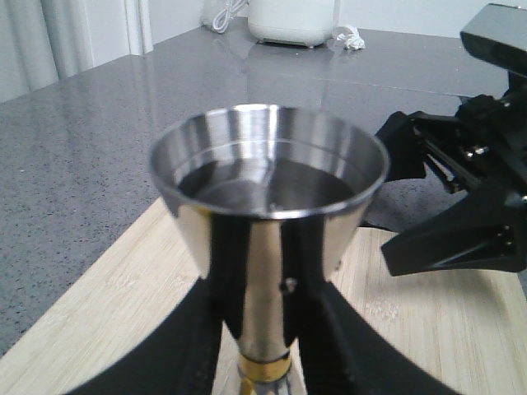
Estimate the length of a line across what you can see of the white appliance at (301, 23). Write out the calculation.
True span ≈ 20.0 cm
Endpoints: (248, 23), (333, 23)
Apparent span = 333 - 248 = 85 px
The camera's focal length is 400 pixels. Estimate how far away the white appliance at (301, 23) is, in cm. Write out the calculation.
Depth = focal length · true span / apparent span = 400 · 20.0 / 85 = 94.1 cm
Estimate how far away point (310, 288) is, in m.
0.08
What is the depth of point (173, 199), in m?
0.07
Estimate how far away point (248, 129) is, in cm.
10.1
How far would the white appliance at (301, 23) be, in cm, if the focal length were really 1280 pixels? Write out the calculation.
Depth = focal length · true span / apparent span = 1280 · 20.0 / 85 = 301.2 cm
